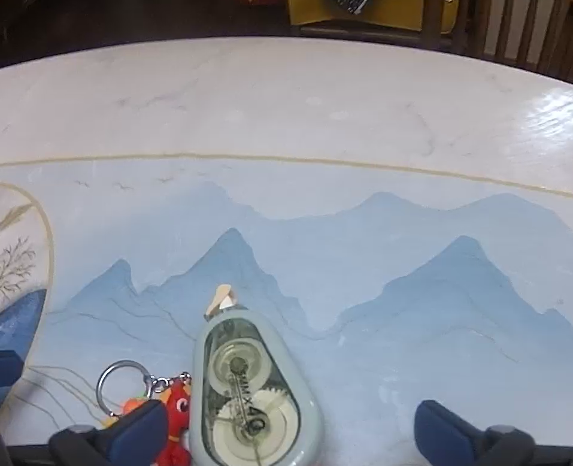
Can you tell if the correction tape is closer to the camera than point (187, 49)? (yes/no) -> yes
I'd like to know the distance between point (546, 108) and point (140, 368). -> approx. 14.8 inches
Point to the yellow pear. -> no yellow pear in this image
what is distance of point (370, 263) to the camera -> approx. 9.3 inches
